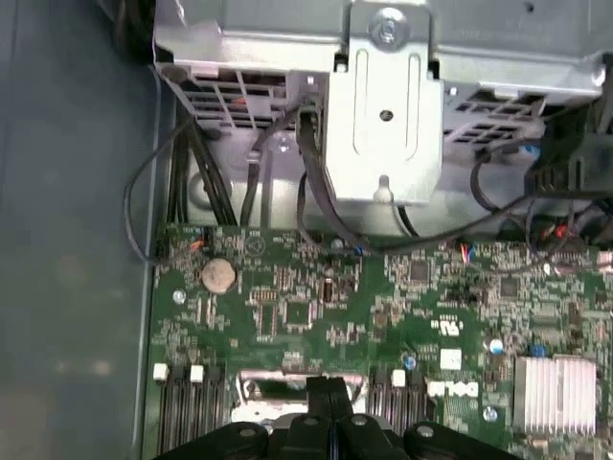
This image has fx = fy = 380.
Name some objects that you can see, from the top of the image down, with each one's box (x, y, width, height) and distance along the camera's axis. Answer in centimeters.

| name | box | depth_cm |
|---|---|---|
| silver metal bracket | [324, 2, 119, 201] | 15.6 |
| black cable | [239, 107, 60, 119] | 21.4 |
| black cable | [298, 118, 232, 137] | 16.9 |
| black cable | [123, 120, 68, 145] | 19.1 |
| black cable | [189, 121, 49, 104] | 23.9 |
| black cable | [176, 133, 13, 90] | 24.7 |
| black cable | [190, 136, 39, 89] | 24.2 |
| black cable | [166, 136, 13, 87] | 24.5 |
| black cable | [469, 138, 71, 89] | 22.6 |
| black cable | [468, 199, 107, 76] | 23.0 |
| black cable | [397, 206, 23, 32] | 24.0 |
| green circuit board | [144, 225, 469, 235] | 23.1 |
| silver heat sink | [513, 356, 84, 79] | 22.6 |
| black memory slot | [214, 367, 11, 62] | 22.6 |
| black memory slot | [166, 381, 14, 70] | 22.3 |
| black memory slot | [185, 384, 12, 57] | 22.1 |

